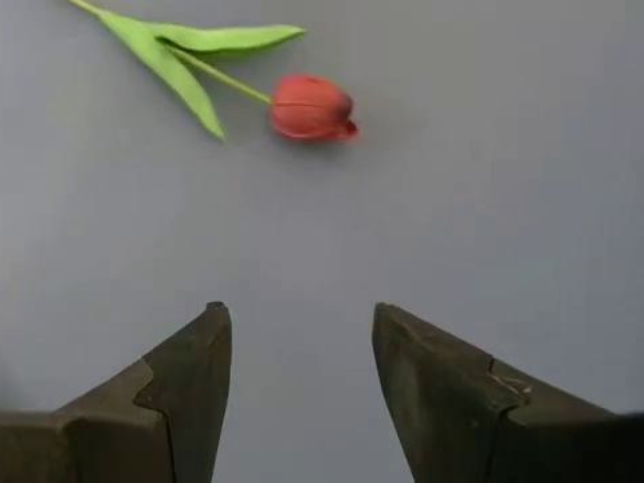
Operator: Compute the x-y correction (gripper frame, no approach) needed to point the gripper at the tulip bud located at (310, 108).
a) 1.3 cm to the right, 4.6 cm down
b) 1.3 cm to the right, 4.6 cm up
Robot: b)
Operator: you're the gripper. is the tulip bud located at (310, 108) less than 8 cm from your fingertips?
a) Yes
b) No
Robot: b)
